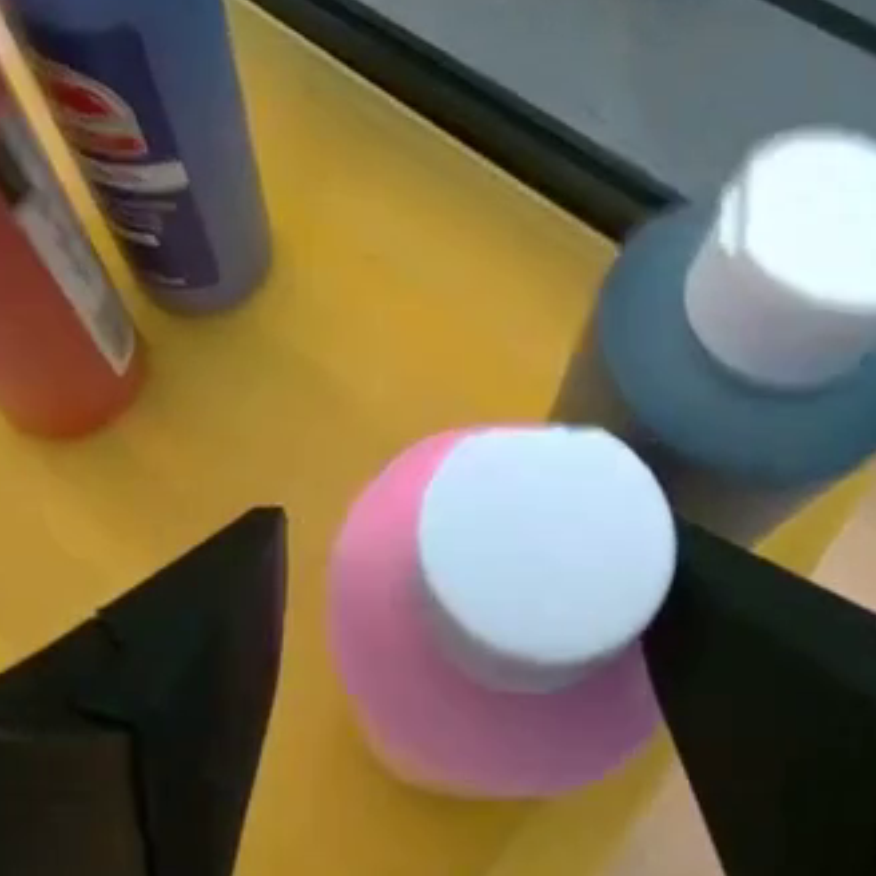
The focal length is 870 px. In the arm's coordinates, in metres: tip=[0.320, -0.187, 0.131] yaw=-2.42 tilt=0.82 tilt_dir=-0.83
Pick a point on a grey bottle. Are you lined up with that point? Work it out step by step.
Grey bottle: at (791, 327)
Spot straight below the gripper: (470, 546)
Gap right in the picture: about 0.042 m
Gap up in the picture: about 0.025 m
Picture right, in the arm's axes = (cos(yaw), sin(yaw)) = (cos(-2.42), sin(-2.42)) = (-0.751, -0.661)
Picture up, in the arm's axes = (-sin(yaw), cos(yaw)) = (0.661, -0.751)
Move = gap right * picture right + gap up * picture up = 0.042 * (-0.751, -0.661) + 0.025 * (0.661, -0.751) = (-0.015, -0.047) m
Target = tip + move = (0.320, -0.187) + (-0.015, -0.047) = (0.305, -0.234) m
Distance to move = sqrt((-0.015)^2 + (-0.047)^2) = 0.049 m
Lined up (within 0.02 m)? 0.049 >= 0.02, so no
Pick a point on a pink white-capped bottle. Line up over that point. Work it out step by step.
Pink white-capped bottle: at (511, 567)
Spot straight below the gripper: (470, 546)
Gap right in the picture: about 0.003 m
Gap up in the picture: about -0.008 m
Picture right, in the arm's axes = (cos(yaw), sin(yaw)) = (cos(-2.42), sin(-2.42)) = (-0.751, -0.661)
Picture up, in the arm's axes = (-sin(yaw), cos(yaw)) = (0.661, -0.751)
Move = gap right * picture right + gap up * picture up = 0.003 * (-0.751, -0.661) + (-0.008) * (0.661, -0.751) = (-0.008, 0.004) m
Target = tip + move = (0.320, -0.187) + (-0.008, 0.004) = (0.312, -0.183) m
Distance to move = sqrt((-0.008)^2 + 0.004^2) = 0.009 m
Already lined up (within 0.02 m)? 0.009 < 0.02, so yes
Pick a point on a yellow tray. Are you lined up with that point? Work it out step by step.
Yellow tray: at (335, 327)
Spot straight below the gripper: (470, 546)
Gap right in the picture: about -0.031 m
Gap up in the picture: about 0.118 m
Picture right, in the arm's axes = (cos(yaw), sin(yaw)) = (cos(-2.42), sin(-2.42)) = (-0.751, -0.661)
Picture up, in the arm's axes = (-sin(yaw), cos(yaw)) = (0.661, -0.751)
Move = gap right * picture right + gap up * picture up = -0.031 * (-0.751, -0.661) + 0.118 * (0.661, -0.751) = (0.101, -0.068) m
Target = tip + move = (0.320, -0.187) + (0.101, -0.068) = (0.421, -0.255) m
Distance to move = sqrt(0.101^2 + (-0.068)^2) = 0.122 m
Lined up (within 0.02 m)? 0.122 >= 0.02, so no
